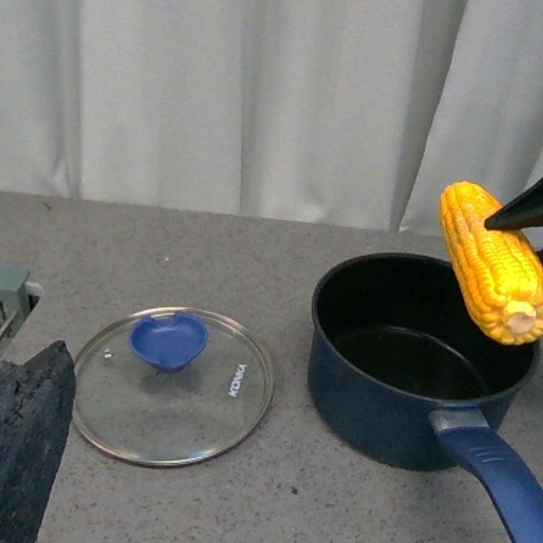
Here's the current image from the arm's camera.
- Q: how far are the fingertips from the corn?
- 9.5 inches.
